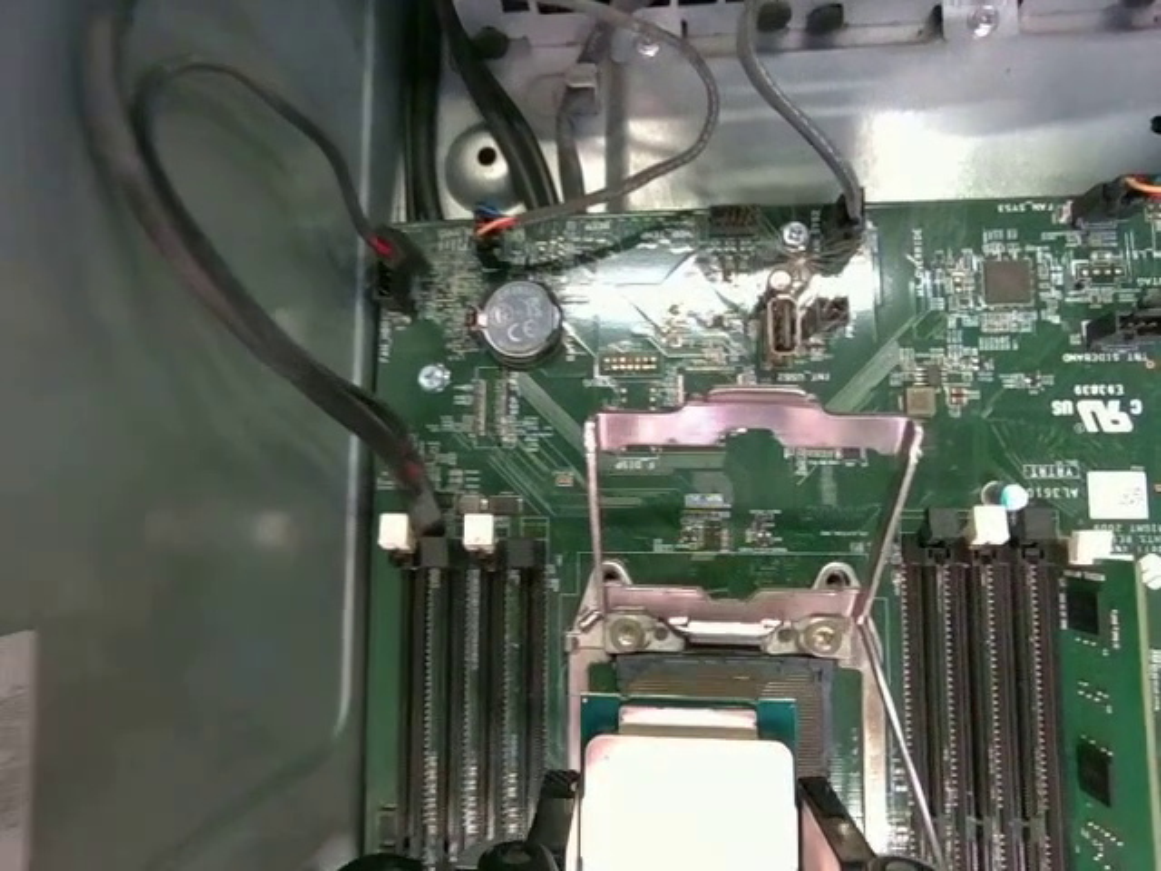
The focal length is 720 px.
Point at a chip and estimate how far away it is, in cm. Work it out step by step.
Location: (1009, 282)
Endpoints: (984, 282), (1033, 282)
Size in the image = 1033 − 984 = 49 px
Real size ≈ 1.2 cm
Distance = focal length × real size / size in the image = 720 × 1.2 / 49 = 17.6 cm
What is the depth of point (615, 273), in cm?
19.0
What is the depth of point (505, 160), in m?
0.211
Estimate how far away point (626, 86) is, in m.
0.210
